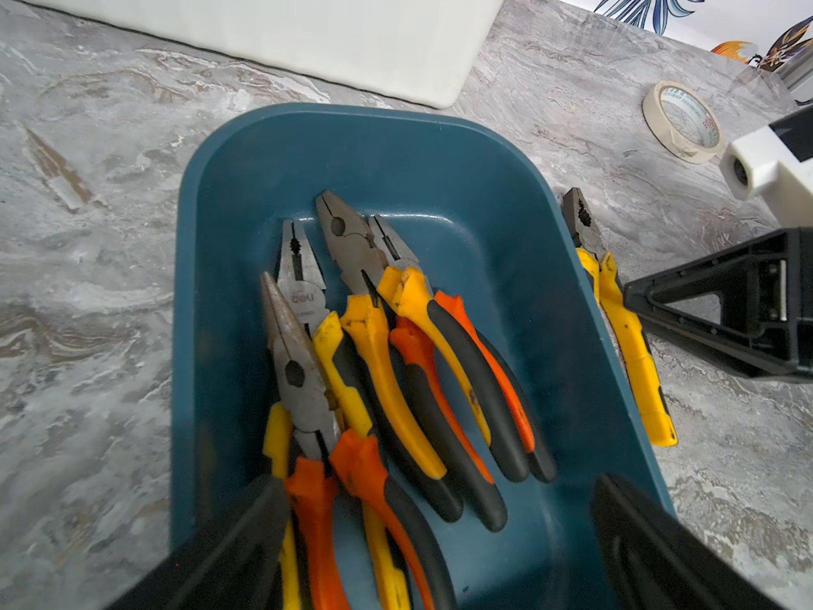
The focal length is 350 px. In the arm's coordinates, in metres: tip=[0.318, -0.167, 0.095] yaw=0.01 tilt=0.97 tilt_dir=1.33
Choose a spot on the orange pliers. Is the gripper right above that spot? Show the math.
Orange pliers: pixel (340, 453)
Spot straight below the gripper: (401, 494)
Offset right in the picture ≈ -0.023 m
Offset up in the picture ≈ 0.013 m
Picture right, in the arm's axes = (cos(yaw), sin(yaw)) = (cos(0.01), sin(0.01)) = (1.000, 0.010)
Picture up, in the arm's axes = (-sin(yaw), cos(yaw)) = (-0.010, 1.000)
Move = offset right × picture right + offset up × picture up = -0.023 × (1.000, 0.010) + 0.013 × (-0.010, 1.000) = (-0.023, 0.013) m
Goal = tip + move = (0.318, -0.167) + (-0.023, 0.013) = (0.295, -0.154) m
Distance to move = √((-0.023)² + 0.013²) = 0.026 m
Lined up (within 0.02 m)? 0.026 ≥ 0.02, so no
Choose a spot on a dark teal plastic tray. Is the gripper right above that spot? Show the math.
Dark teal plastic tray: pixel (428, 169)
Spot straight below the gripper: (401, 494)
Offset right in the picture ≈ 0.008 m
Offset up in the picture ≈ 0.153 m
Picture right, in the arm's axes = (cos(yaw), sin(yaw)) = (cos(0.01), sin(0.01)) = (1.000, 0.010)
Picture up, in the arm's axes = (-sin(yaw), cos(yaw)) = (-0.010, 1.000)
Move = offset right × picture right + offset up × picture up = 0.008 × (1.000, 0.010) + 0.153 × (-0.010, 1.000) = (0.006, 0.153) m
Goal = tip + move = (0.318, -0.167) + (0.006, 0.153) = (0.324, -0.014) m
Distance to move = √(0.006² + 0.153²) = 0.153 m
Lined up (within 0.02 m)? 0.153 ≥ 0.02, so no
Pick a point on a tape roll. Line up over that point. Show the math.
Tape roll: pixel (688, 146)
Spot straight below the gripper: (401, 494)
Offset right in the picture ≈ 0.284 m
Offset up in the picture ≈ 0.287 m
Picture right, in the arm's axes = (cos(yaw), sin(yaw)) = (cos(0.01), sin(0.01)) = (1.000, 0.010)
Picture up, in the arm's axes = (-sin(yaw), cos(yaw)) = (-0.010, 1.000)
Move = offset right × picture right + offset up × picture up = 0.284 × (1.000, 0.010) + 0.287 × (-0.010, 1.000) = (0.281, 0.290) m
Goal = tip + move = (0.318, -0.167) + (0.281, 0.290) = (0.599, 0.123) m
Distance to move = √(0.281² + 0.290²) = 0.404 m
Lined up before moving (within 0.02 m)? 0.404 ≥ 0.02, so no
